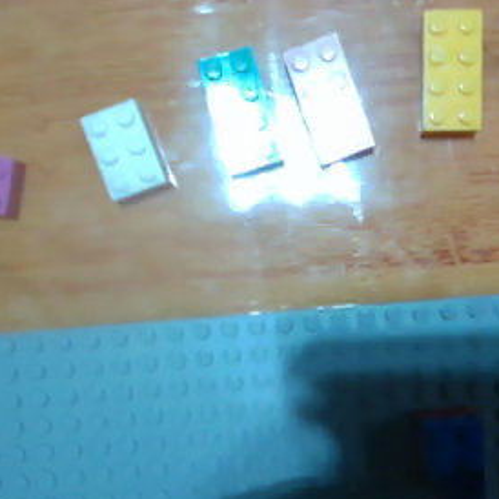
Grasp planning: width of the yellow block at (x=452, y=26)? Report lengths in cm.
1.6 cm
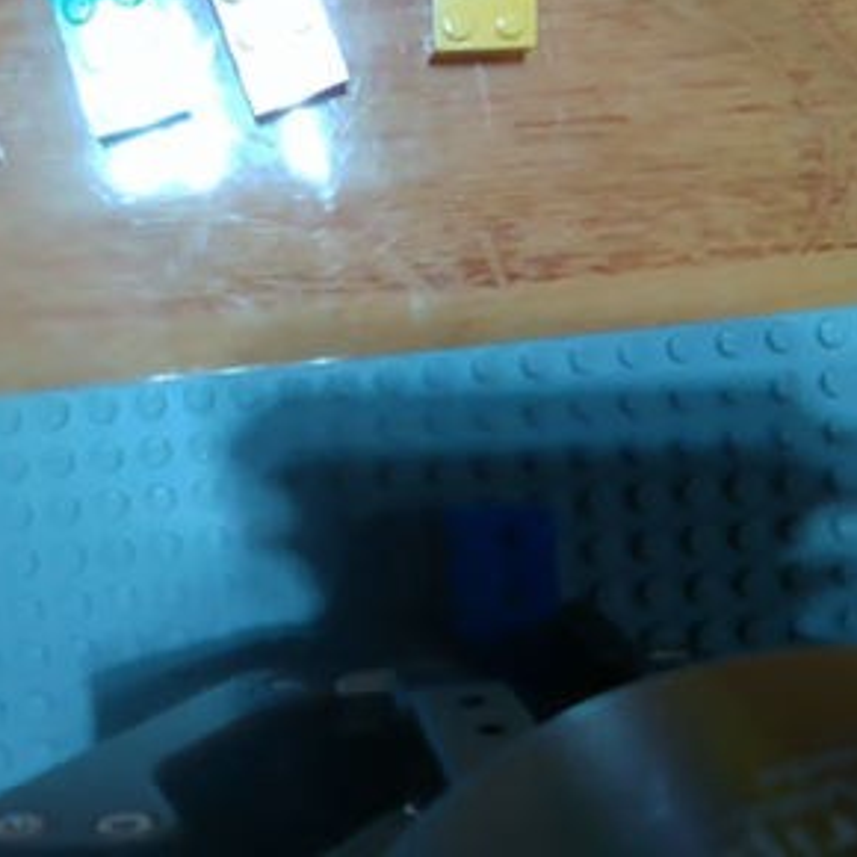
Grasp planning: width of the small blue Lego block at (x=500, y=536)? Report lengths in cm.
1.7 cm
